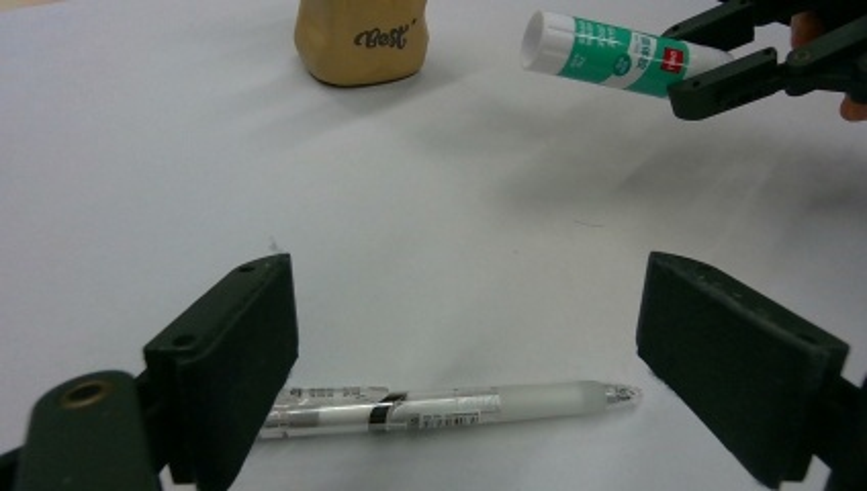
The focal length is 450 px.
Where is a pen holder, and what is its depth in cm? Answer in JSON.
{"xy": [358, 35], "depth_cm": 25.2}
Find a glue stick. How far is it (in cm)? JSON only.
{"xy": [575, 48], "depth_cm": 19.9}
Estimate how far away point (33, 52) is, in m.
0.266
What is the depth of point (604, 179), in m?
0.249
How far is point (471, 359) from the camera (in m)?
0.167
